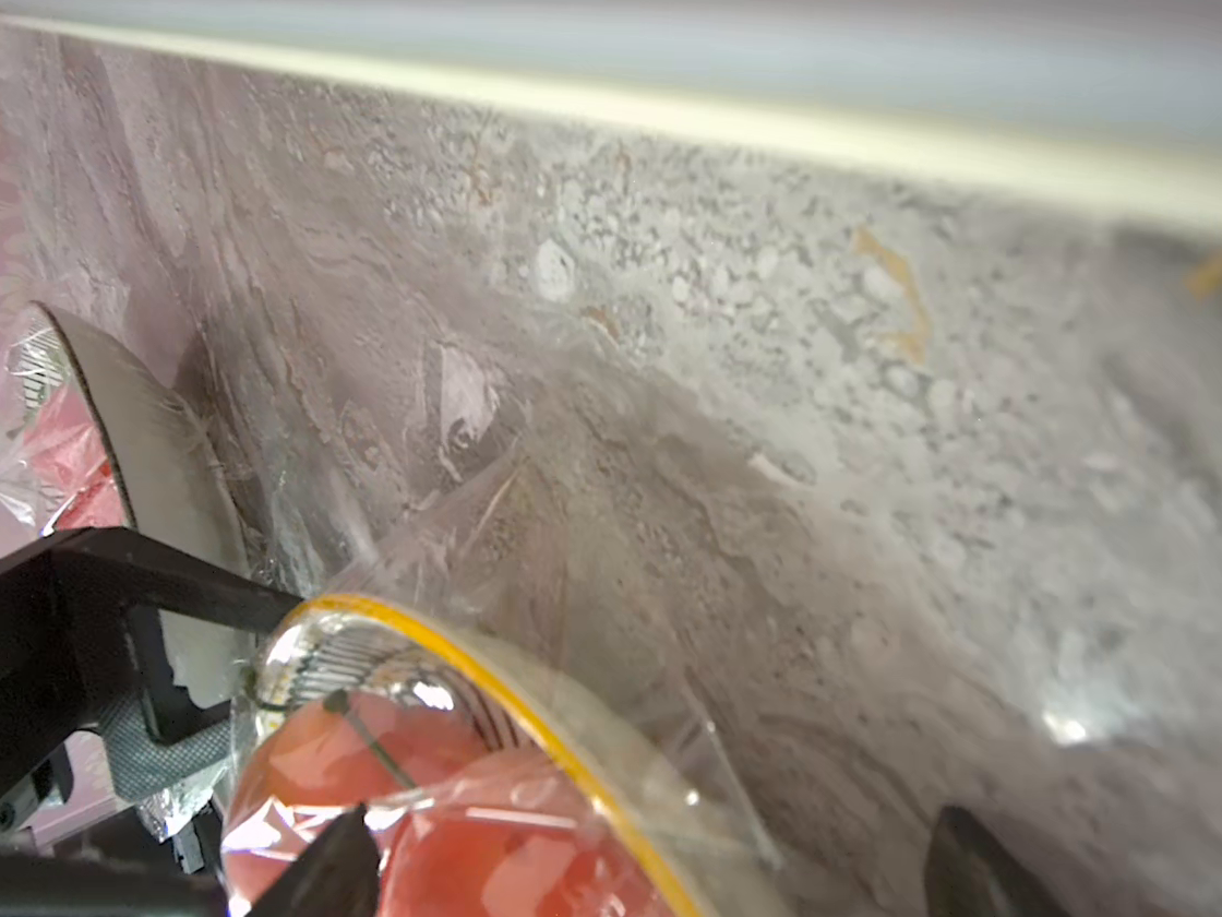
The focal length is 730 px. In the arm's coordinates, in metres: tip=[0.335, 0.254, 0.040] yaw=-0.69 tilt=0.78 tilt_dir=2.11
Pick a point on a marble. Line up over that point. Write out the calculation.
Marble: at (1137, 540)
Spot straight below the gripper: (645, 853)
Error right in the picture ≈ 0.043 m
Error up in the picture ≈ 0.043 m
Picture right, in the arm's axes = (cos(yaw), sin(yaw)) = (cos(-0.69), sin(-0.69)) = (0.771, -0.637)
Picture up, in the arm's axes = (-sin(yaw), cos(yaw)) = (0.637, 0.771)
Move = error right · picture right + error up · picture up = 0.043 · (0.771, -0.637) + 0.043 · (0.637, 0.771) = (0.061, 0.006) m
Goal = tip + move = (0.335, 0.254) + (0.061, 0.006) = (0.396, 0.260) m
Distance to move = √(0.061² + 0.006²) = 0.061 m
Lined up before the move (within 0.02 m)? 0.061 ≥ 0.02, so no
